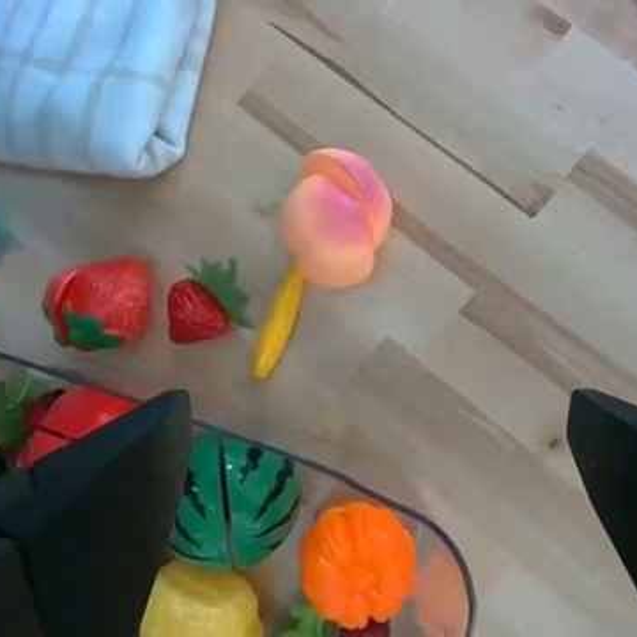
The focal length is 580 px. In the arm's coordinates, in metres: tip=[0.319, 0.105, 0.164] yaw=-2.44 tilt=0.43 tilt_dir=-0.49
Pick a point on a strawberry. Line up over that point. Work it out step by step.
Strawberry: at (209, 299)
Going straight down, the gripper lands at: (425, 368)
Offset right in the picture ≈ -0.099 m
Offset up in the picture ≈ 0.031 m
Picture right, in the arm's axes = (cos(yaw), sin(yaw)) = (cos(-2.44), sin(-2.44)) = (-0.764, -0.645)
Picture up, in the arm's axes = (-sin(yaw), cos(yaw)) = (0.645, -0.764)
Move = offset right × picture right + offset up × picture up = -0.099 × (-0.764, -0.645) + 0.031 × (0.645, -0.764) = (0.096, 0.040) m
Goal = tip + move = (0.319, 0.105) + (0.096, 0.040) = (0.415, 0.145) m
Distance to move = √(0.096² + 0.040²) = 0.104 m
Lined up before the move (within 0.02 m)? 0.104 ≥ 0.02, so no
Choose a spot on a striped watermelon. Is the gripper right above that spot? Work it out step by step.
Striped watermelon: at (236, 515)
Going straight down, the gripper lands at: (425, 368)
Offset right in the picture ≈ -0.072 m
Offset up in the picture ≈ -0.056 m
Picture right, in the arm's axes = (cos(yaw), sin(yaw)) = (cos(-2.44), sin(-2.44)) = (-0.764, -0.645)
Picture up, in the arm's axes = (-sin(yaw), cos(yaw)) = (0.645, -0.764)
Move = offset right × picture right + offset up × picture up = -0.072 × (-0.764, -0.645) + (-0.056) × (0.645, -0.764) = (0.019, 0.089) m
Goal = tip + move = (0.319, 0.105) + (0.019, 0.089) = (0.338, 0.194) m
Distance to move = √(0.019² + 0.089²) = 0.091 m
Lined up (within 0.02 m)? 0.091 ≥ 0.02, so no
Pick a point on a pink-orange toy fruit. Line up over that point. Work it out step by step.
Pink-orange toy fruit: at (338, 202)
Going straight down, the gripper lands at: (425, 368)
Offset right in the picture ≈ -0.035 m
Offset up in the picture ≈ 0.073 m
Picture right, in the arm's axes = (cos(yaw), sin(yaw)) = (cos(-2.44), sin(-2.44)) = (-0.764, -0.645)
Picture up, in the arm's axes = (-sin(yaw), cos(yaw)) = (0.645, -0.764)
Move = offset right × picture right + offset up × picture up = -0.035 × (-0.764, -0.645) + 0.073 × (0.645, -0.764) = (0.074, -0.033) m
Goal = tip + move = (0.319, 0.105) + (0.074, -0.033) = (0.393, 0.072) m
Distance to move = √(0.074² + (-0.033)²) = 0.081 m
Lined up before the move (within 0.02 m)? 0.081 ≥ 0.02, so no
